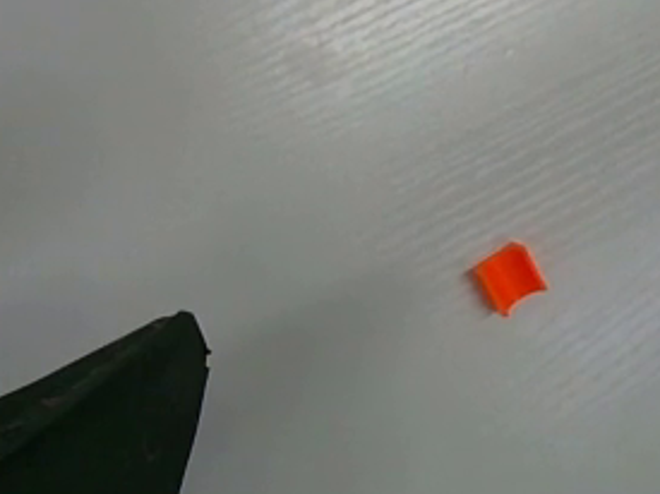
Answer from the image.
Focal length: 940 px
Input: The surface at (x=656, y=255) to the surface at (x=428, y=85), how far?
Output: ~9.2 centimetres
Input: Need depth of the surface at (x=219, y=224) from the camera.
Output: ~26.3 centimetres
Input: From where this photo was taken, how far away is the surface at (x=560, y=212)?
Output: ~27.9 centimetres
